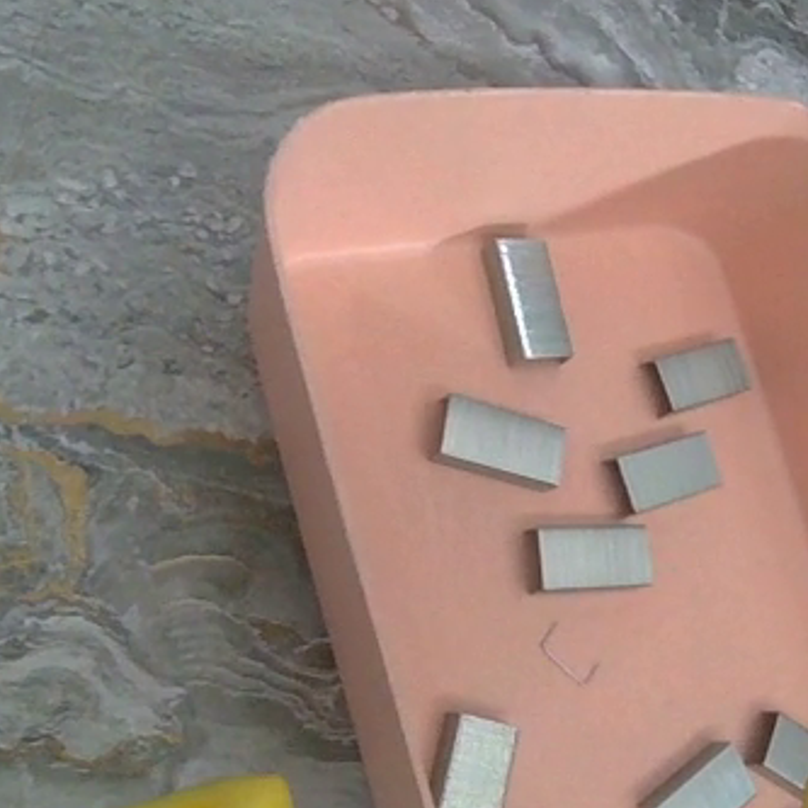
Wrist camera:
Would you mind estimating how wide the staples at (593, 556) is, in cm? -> 1.3 cm.
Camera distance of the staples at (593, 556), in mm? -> 190 mm.
